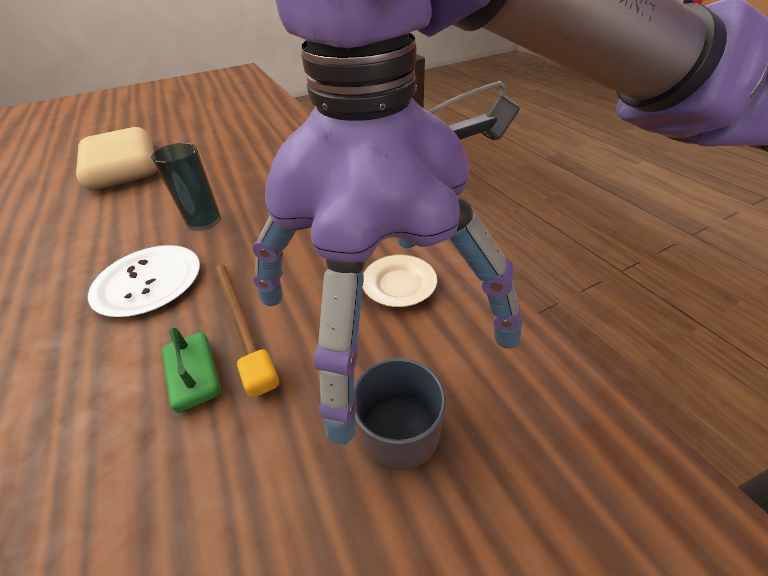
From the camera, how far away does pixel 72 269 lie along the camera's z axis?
0.71 m

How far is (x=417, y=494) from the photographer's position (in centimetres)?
41.3

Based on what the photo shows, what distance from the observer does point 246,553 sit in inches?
15.02

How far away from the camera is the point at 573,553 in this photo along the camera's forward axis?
1.216 feet

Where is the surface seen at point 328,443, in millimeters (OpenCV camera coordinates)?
(-66, 184, 457)

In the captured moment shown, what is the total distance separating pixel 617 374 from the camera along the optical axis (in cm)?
139.0

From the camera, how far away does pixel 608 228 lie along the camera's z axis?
6.567 ft

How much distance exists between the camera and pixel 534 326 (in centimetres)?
57.0

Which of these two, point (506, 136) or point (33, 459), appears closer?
point (33, 459)

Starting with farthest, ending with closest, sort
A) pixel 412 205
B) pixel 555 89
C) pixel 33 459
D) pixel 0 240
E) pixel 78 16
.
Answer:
pixel 555 89, pixel 78 16, pixel 0 240, pixel 33 459, pixel 412 205

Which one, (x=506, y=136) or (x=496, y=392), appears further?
(x=506, y=136)

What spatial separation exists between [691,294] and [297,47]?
11.273 feet

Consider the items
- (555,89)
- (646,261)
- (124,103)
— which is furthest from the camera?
(555,89)

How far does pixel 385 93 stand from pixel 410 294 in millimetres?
435

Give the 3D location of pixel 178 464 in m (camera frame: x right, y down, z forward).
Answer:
(-0.237, 0.204, 0.447)

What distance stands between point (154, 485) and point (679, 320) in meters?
1.83

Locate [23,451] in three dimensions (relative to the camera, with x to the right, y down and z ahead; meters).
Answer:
(-0.433, 0.197, 0.466)

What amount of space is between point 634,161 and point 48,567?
10.067 ft

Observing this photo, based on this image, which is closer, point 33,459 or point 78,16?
point 33,459

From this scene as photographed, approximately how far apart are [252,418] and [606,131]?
322.3 centimetres

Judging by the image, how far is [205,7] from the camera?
9.600ft

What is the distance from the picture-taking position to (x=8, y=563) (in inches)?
15.11

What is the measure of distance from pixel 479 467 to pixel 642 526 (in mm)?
162
